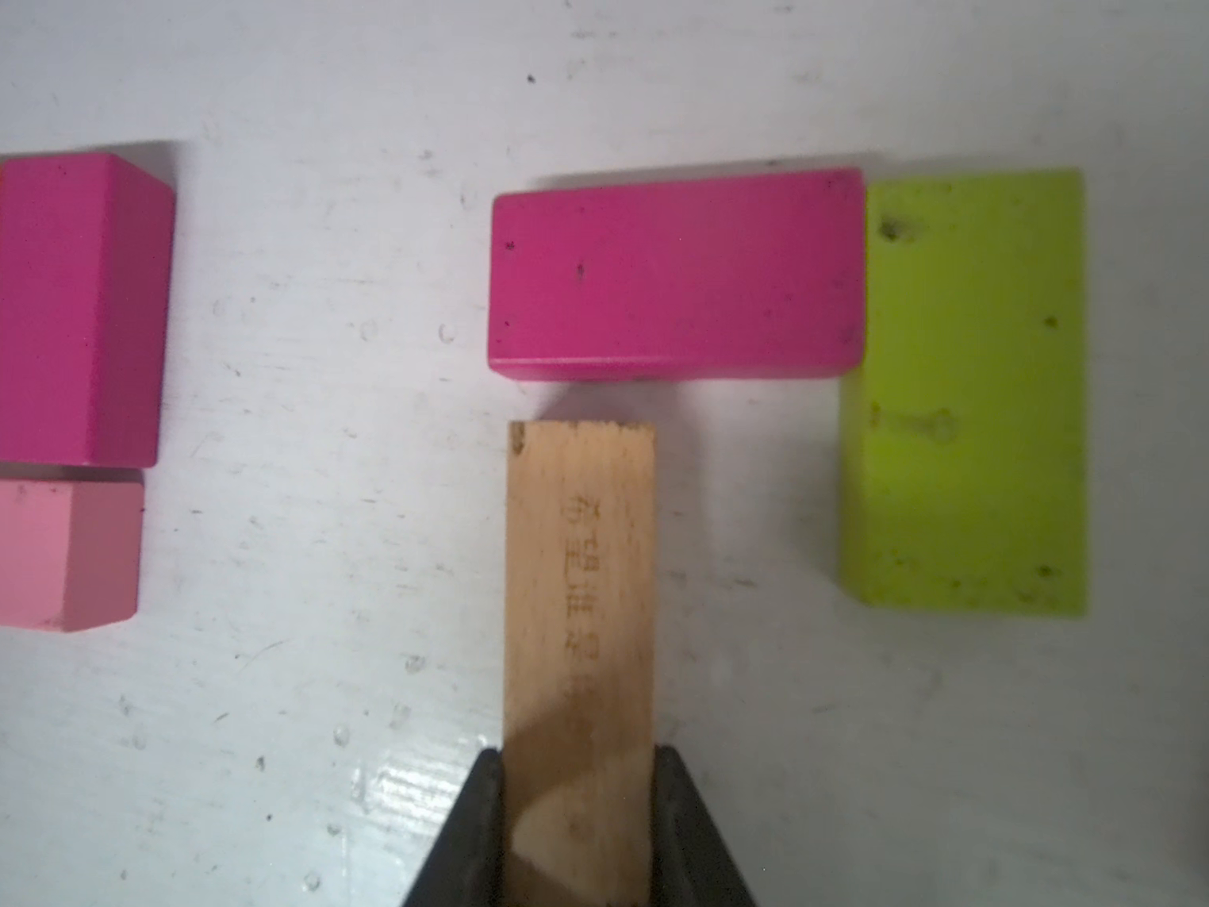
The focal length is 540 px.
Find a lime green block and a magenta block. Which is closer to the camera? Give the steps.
Lime green block: at (964, 501), depth ≈ 7.8 cm
Magenta block: at (86, 213), depth ≈ 10.8 cm
Comparison: 7.8 < 10.8
Answer: lime green block
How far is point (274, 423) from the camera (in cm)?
11.5
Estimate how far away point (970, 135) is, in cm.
9.3
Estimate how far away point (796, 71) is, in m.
0.098
